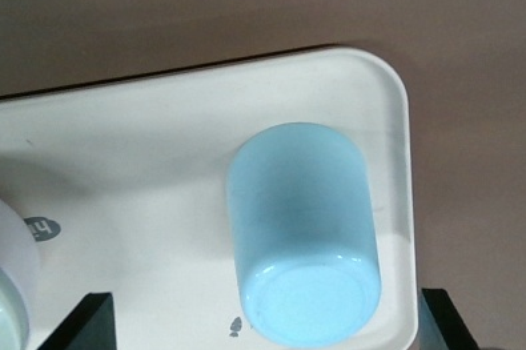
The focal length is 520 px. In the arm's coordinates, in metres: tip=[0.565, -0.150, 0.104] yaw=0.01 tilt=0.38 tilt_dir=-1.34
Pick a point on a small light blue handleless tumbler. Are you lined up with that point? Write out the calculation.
Small light blue handleless tumbler: at (300, 205)
Spot straight below the gripper: (263, 161)
Error right in the image ≈ 0.015 m
Error up in the image ≈ -0.004 m
Image right, in the arm's axes = (cos(yaw), sin(yaw)) = (cos(0.01), sin(0.01)) = (1.000, 0.010)
Image up, in the arm's axes = (-sin(yaw), cos(yaw)) = (-0.010, 1.000)
Move = error right * image right + error up * image up = 0.015 * (1.000, 0.010) + (-0.004) * (-0.010, 1.000) = (0.015, -0.004) m
Goal = tip + move = (0.565, -0.150) + (0.015, -0.004) = (0.580, -0.154) m
Distance to move = sqrt(0.015^2 + (-0.004)^2) = 0.016 m
Lined up (within 0.02 m)? 0.016 < 0.02, so yes
